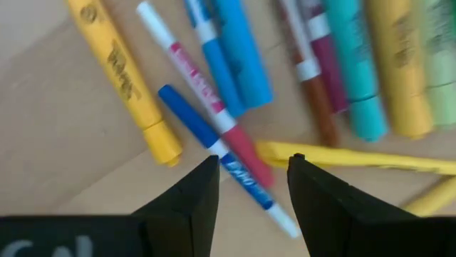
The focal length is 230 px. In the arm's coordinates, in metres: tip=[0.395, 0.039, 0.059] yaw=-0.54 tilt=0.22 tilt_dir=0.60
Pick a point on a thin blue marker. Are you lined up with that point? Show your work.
Thin blue marker: at (187, 117)
Where the gripper would land: (238, 145)
Error right in the picture ≈ -0.035 m
Error up in the picture ≈ 0.019 m
Picture right, in the arm's axes = (cos(yaw), sin(yaw)) = (cos(-0.54), sin(-0.54)) = (0.858, -0.514)
Picture up, in the arm's axes = (-sin(yaw), cos(yaw)) = (0.514, 0.858)
Move = error right × picture right + error up × picture up = -0.035 × (0.858, -0.514) + 0.019 × (0.514, 0.858) = (-0.020, 0.034) m
Target = tip + move = (0.395, 0.039) + (-0.020, 0.034) = (0.375, 0.073) m
Distance to move = √((-0.020)² + 0.034²) = 0.039 m
Lined up (within 0.02 m)? 0.039 ≥ 0.02, so no
